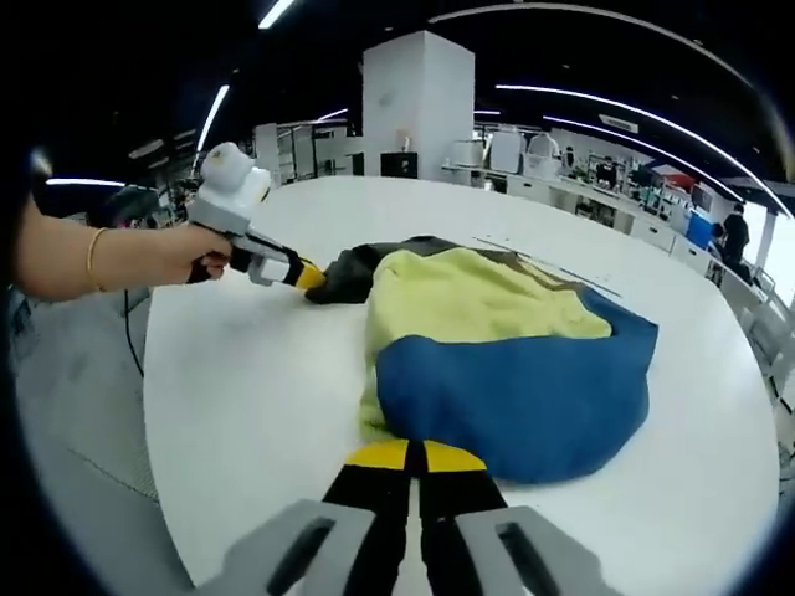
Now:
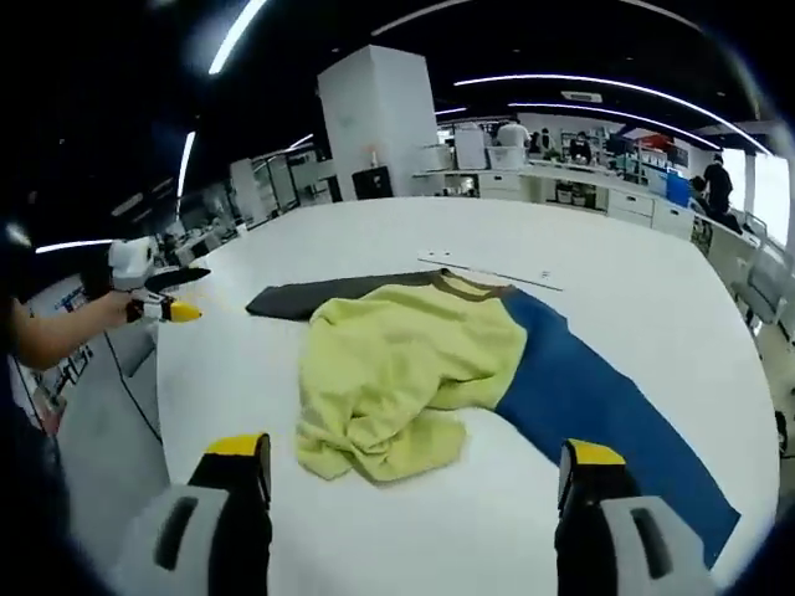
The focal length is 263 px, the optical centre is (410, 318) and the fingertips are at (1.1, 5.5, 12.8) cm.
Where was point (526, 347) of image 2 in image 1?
[611, 340]
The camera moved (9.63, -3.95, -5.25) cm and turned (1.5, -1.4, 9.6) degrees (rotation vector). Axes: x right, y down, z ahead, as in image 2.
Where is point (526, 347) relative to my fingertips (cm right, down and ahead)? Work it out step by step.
In image 1: (611, 340)
Lens distortion: too large to triangulate
Depth by eye ~ 27.6 cm
Right of the camera ~ 13.1 cm
Down from the camera ~ 3.2 cm
Offset = (right, down, depth) - fingertips = (13.1, 3.2, 27.6) - (1.1, 5.5, 12.8) = (12.0, -2.3, 14.8) cm
Between the fingers? no
